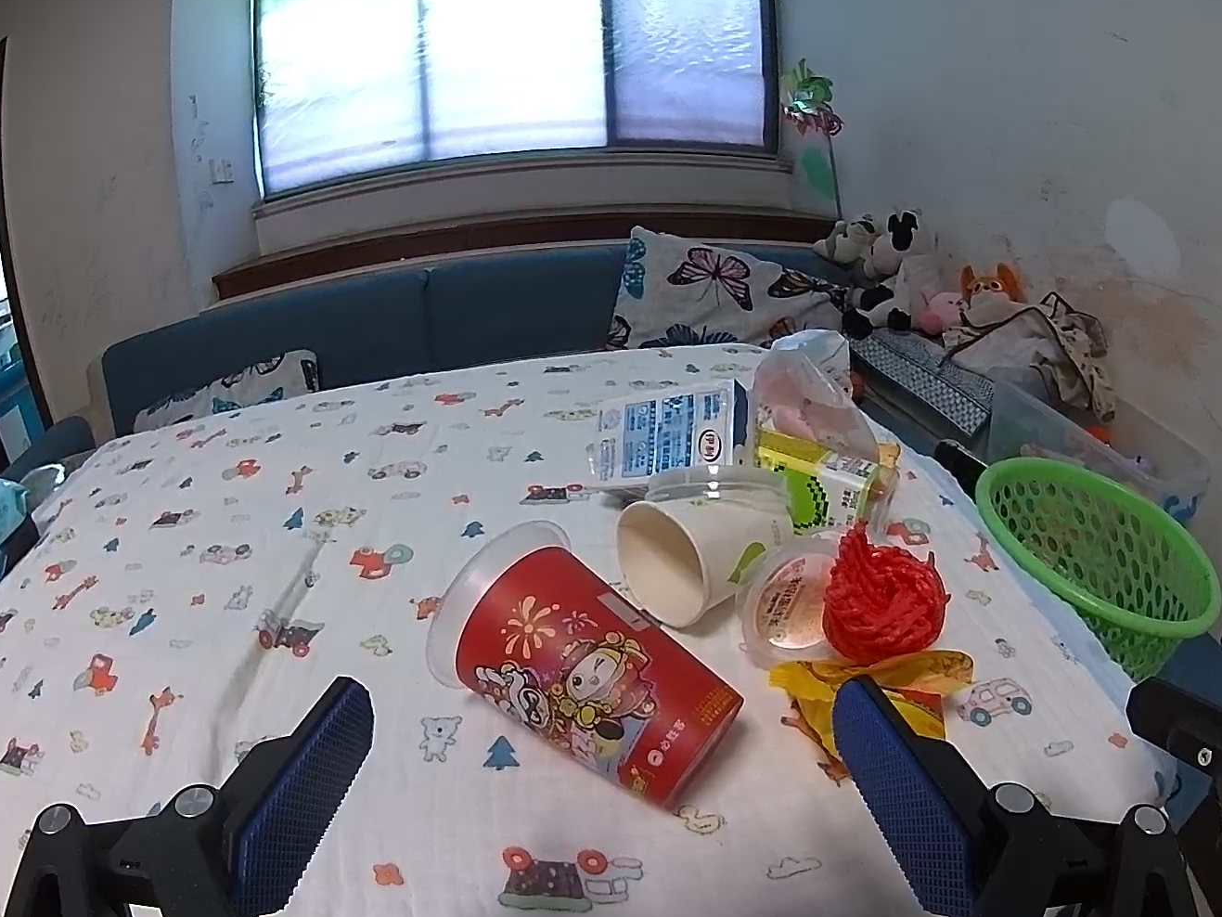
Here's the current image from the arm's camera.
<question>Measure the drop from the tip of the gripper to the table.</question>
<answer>approx. 0.123 m</answer>
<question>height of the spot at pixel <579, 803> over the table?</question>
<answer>approx. 0.000 m</answer>
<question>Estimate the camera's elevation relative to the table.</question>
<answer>approx. 0.225 m</answer>
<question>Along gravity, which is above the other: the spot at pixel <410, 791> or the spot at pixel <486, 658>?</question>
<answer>the spot at pixel <486, 658></answer>
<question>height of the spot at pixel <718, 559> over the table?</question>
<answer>approx. 0.049 m</answer>
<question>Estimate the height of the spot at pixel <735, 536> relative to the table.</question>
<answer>approx. 0.052 m</answer>
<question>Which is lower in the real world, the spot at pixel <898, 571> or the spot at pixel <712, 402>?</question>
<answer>the spot at pixel <898, 571></answer>
